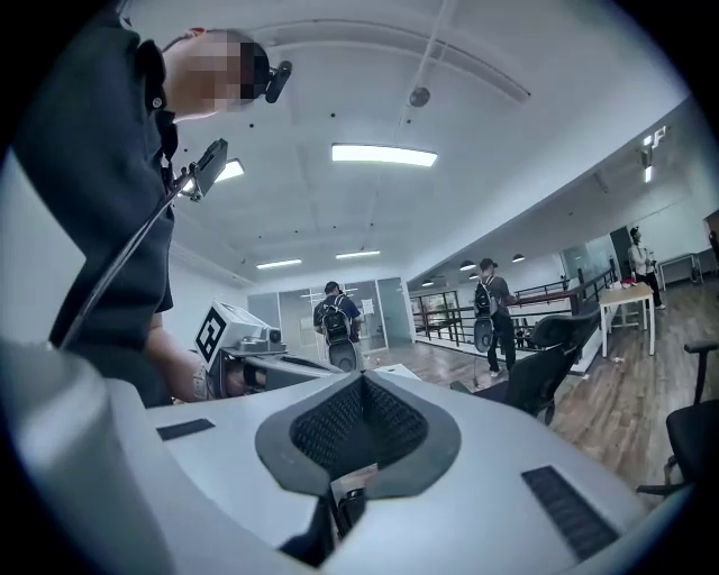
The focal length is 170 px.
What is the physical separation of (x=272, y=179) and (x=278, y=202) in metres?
0.636

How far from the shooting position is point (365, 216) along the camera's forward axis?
396.1cm

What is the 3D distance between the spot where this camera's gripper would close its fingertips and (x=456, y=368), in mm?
3286

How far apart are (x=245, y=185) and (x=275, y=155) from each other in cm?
90.6

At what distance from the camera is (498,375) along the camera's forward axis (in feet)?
6.265

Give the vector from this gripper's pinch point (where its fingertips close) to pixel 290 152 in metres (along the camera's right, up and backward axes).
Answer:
(-1.090, 2.096, -1.925)

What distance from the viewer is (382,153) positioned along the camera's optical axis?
1.501 meters

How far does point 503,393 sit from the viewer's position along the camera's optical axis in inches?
34.27

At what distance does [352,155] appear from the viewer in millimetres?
1490

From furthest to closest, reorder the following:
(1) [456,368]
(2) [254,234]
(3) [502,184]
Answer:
(2) [254,234], (1) [456,368], (3) [502,184]

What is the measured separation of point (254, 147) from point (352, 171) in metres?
1.607

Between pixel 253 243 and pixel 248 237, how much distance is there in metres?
0.308

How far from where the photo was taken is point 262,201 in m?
2.905

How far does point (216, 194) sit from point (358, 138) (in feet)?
9.073

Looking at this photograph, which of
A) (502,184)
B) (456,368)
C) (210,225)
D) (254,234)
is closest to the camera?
(502,184)

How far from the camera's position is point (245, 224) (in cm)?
343.4

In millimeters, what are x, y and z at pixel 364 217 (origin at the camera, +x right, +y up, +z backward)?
(23, 1753, -4008)

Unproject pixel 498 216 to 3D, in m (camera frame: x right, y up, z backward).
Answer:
(2.060, 1.107, -2.092)

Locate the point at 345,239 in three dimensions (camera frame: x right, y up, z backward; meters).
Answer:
(-0.541, 1.449, -4.940)

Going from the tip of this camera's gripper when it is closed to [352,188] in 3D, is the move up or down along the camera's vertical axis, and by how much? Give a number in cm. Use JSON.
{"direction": "up", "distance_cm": 200.5}

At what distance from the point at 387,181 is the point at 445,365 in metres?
3.668

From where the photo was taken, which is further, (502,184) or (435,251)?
(435,251)

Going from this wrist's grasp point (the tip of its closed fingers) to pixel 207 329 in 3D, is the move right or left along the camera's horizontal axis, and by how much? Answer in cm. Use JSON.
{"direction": "left", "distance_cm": 17.5}

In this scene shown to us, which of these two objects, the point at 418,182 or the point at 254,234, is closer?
the point at 418,182

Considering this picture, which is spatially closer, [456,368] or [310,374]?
[310,374]

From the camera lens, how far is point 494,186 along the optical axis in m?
2.030

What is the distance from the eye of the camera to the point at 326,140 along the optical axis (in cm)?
196.8
